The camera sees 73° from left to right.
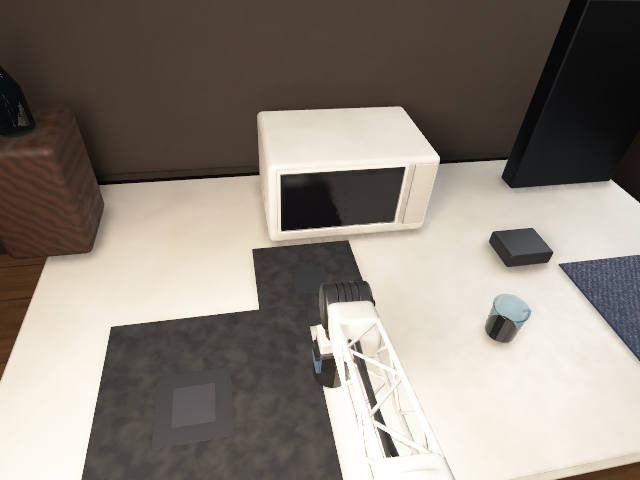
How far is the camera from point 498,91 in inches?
80.88

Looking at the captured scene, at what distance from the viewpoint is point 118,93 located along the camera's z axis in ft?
5.67

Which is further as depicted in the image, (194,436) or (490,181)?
(490,181)

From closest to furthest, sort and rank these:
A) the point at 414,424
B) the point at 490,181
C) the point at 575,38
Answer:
the point at 414,424, the point at 575,38, the point at 490,181

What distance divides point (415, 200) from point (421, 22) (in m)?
0.75

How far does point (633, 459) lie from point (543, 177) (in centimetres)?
125.7

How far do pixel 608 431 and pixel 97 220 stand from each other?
1780 millimetres

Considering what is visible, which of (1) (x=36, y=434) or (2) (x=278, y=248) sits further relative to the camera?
(2) (x=278, y=248)

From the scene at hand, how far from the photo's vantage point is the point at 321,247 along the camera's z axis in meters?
1.64

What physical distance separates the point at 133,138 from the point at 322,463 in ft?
4.92

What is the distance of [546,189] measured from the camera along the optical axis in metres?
2.04

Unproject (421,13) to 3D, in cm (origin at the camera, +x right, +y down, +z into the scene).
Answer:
(40.8, -91.1, 174.9)

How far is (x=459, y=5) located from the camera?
5.765 ft

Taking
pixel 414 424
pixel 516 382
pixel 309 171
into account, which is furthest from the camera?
pixel 309 171

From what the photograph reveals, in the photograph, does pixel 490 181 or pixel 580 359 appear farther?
pixel 490 181

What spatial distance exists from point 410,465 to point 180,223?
1440 millimetres

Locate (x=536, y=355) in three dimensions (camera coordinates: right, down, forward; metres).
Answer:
(0.667, 0.356, 1.340)

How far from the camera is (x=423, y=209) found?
1.68 m

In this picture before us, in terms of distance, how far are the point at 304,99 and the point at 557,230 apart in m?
1.20

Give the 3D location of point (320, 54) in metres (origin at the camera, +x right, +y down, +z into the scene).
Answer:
(0.002, -0.759, 1.779)

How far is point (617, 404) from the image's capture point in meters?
1.23

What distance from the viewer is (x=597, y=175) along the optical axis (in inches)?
81.53

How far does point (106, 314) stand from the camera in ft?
4.49
